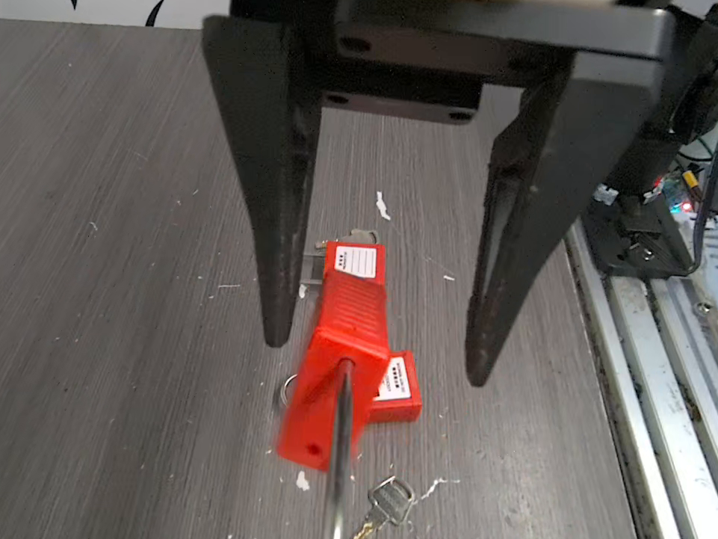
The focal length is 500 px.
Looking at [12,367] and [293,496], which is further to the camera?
[12,367]

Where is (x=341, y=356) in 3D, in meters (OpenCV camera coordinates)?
(-0.004, 0.020, 0.120)

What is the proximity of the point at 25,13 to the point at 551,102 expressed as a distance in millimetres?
822

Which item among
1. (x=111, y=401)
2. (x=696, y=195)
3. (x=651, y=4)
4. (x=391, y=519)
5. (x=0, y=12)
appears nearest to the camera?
(x=651, y=4)

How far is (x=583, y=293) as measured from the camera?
41.4cm

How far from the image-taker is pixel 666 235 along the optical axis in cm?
42.4

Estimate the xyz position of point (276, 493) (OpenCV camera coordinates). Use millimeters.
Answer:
(-50, 124, 288)

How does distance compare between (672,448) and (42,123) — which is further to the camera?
(42,123)

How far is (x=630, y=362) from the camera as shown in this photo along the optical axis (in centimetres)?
36.9

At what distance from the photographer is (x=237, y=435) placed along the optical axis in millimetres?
308

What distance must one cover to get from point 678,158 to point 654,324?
19.2 cm

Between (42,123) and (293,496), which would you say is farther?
(42,123)

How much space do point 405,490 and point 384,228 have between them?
0.208m

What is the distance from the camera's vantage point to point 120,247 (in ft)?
1.317

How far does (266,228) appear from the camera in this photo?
126mm

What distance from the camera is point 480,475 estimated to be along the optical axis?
0.305 m

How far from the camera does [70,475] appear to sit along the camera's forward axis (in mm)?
284

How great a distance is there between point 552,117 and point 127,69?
585 millimetres

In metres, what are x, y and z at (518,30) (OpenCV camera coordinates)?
(0.032, -0.045, 0.108)

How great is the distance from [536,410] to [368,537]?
0.136 metres

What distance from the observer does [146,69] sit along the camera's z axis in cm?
57.5

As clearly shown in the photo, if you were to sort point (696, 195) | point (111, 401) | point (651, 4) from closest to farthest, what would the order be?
1. point (651, 4)
2. point (111, 401)
3. point (696, 195)

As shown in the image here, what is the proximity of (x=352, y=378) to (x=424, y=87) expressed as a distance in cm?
8.7
